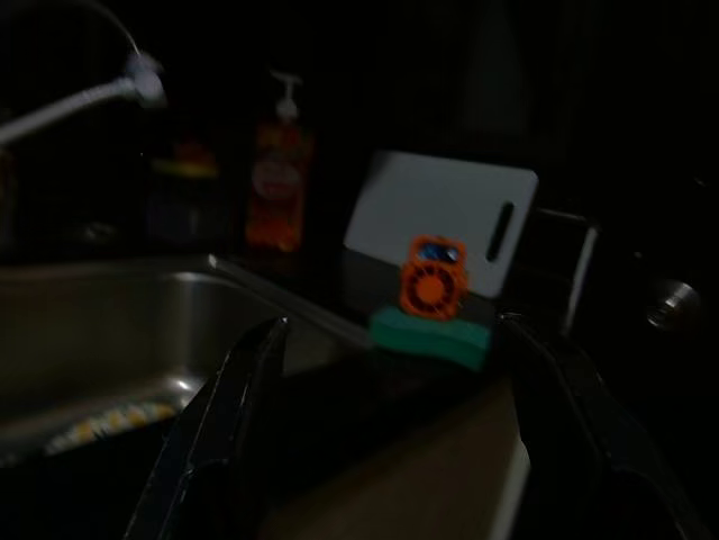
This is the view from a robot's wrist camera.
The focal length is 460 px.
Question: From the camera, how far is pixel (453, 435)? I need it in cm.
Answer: 51.4 cm.

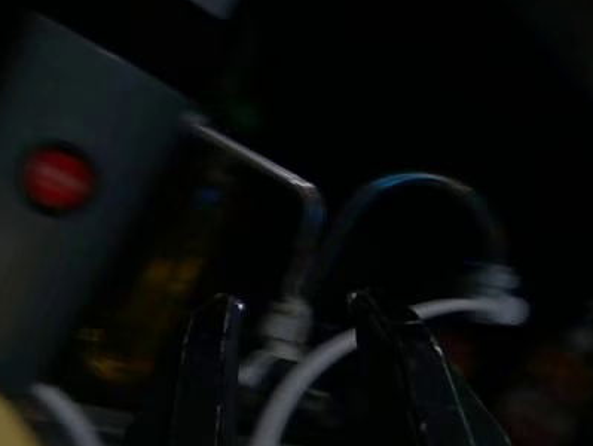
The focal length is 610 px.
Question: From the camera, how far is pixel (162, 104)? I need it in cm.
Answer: 36.1 cm.

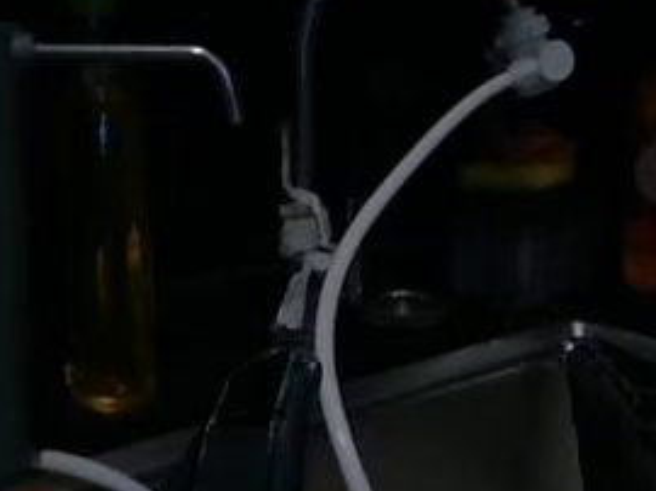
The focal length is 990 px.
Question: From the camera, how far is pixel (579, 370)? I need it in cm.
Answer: 9.9 cm.

